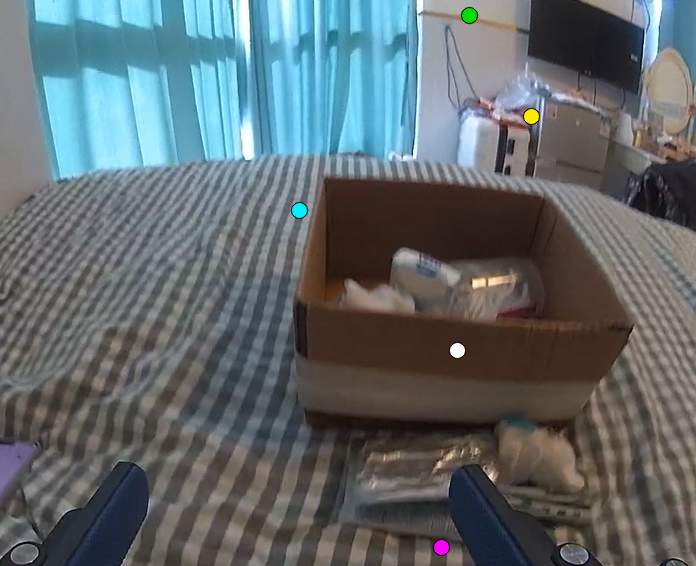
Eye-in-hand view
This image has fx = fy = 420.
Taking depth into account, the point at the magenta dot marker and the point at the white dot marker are 4.5 inches apart.
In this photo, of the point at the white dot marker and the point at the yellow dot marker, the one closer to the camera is the point at the white dot marker.
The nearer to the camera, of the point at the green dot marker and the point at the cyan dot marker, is the point at the cyan dot marker.
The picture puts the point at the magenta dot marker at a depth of 7.8 inches.
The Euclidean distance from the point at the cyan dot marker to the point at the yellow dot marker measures 68.6 inches.
